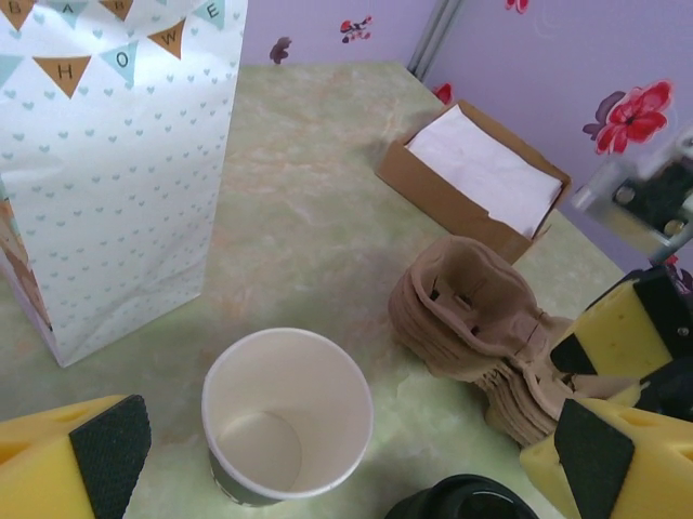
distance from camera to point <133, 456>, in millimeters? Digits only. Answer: 88
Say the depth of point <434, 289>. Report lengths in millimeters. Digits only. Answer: 380
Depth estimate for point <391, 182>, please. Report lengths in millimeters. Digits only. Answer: 540
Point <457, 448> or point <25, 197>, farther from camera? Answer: point <457, 448>
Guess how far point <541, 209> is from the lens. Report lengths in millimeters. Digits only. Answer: 572
